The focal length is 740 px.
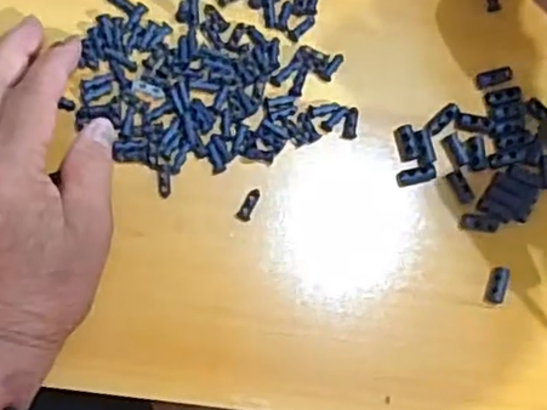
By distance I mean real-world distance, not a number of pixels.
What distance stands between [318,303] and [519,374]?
0.364ft

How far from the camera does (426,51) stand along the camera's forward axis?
410 mm

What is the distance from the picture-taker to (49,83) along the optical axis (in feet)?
1.12

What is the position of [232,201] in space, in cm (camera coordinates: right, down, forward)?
(-2.1, -0.2, 38.0)

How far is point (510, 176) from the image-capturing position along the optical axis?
40.0 cm

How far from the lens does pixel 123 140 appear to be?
374 millimetres

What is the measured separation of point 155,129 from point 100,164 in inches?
1.70

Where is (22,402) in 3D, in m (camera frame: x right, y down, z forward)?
(-0.105, 0.082, 0.304)

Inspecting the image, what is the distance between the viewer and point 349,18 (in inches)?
15.93

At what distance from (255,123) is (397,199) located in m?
0.09

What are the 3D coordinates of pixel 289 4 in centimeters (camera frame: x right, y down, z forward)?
(0.8, -10.8, 40.0)

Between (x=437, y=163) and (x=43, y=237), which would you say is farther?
(x=437, y=163)

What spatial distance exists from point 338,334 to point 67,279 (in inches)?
5.55

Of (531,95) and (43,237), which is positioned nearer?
(43,237)

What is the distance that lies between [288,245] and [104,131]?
0.11 m

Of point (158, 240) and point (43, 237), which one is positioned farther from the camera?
point (158, 240)

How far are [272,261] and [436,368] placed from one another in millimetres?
100

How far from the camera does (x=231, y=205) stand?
1.246 ft

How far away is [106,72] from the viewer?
1.246ft

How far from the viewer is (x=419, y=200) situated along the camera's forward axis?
39.3 cm

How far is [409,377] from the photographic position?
0.38m
